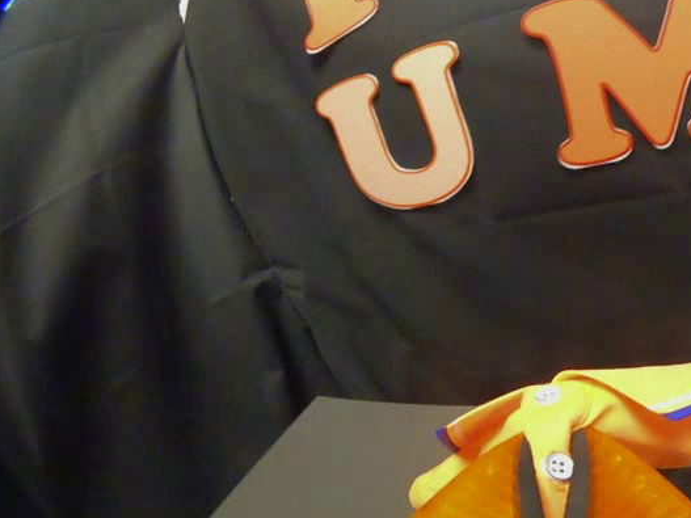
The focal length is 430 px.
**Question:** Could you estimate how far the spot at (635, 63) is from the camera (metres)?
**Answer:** Approximately 0.47 metres

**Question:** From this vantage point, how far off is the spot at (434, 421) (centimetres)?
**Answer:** Approximately 41 centimetres

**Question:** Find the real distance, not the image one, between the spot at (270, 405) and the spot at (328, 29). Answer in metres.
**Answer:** Approximately 0.97 metres

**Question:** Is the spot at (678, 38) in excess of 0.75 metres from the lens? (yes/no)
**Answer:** No

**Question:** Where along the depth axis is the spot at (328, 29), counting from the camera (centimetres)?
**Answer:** Approximately 79 centimetres

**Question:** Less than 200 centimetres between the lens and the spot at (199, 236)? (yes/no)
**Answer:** Yes

